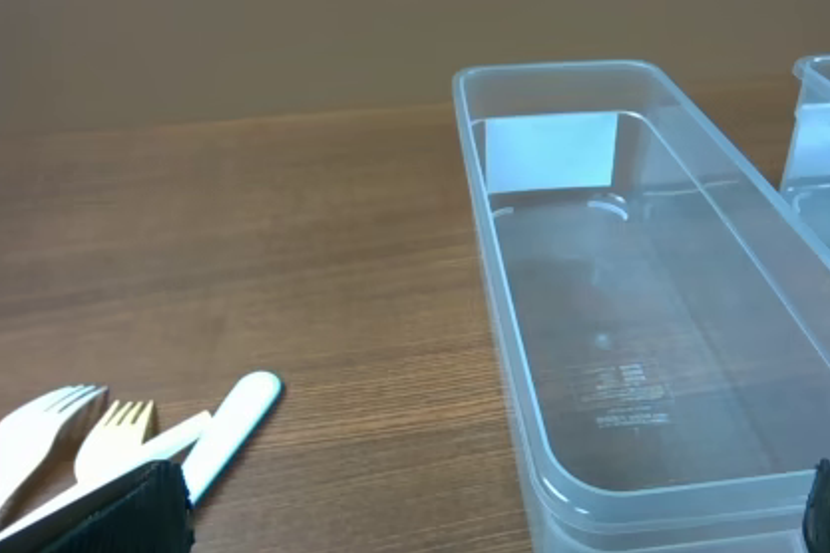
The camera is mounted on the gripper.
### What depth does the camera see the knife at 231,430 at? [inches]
11.7 inches

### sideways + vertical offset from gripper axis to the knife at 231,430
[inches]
left 4.8 inches, then down 5.0 inches

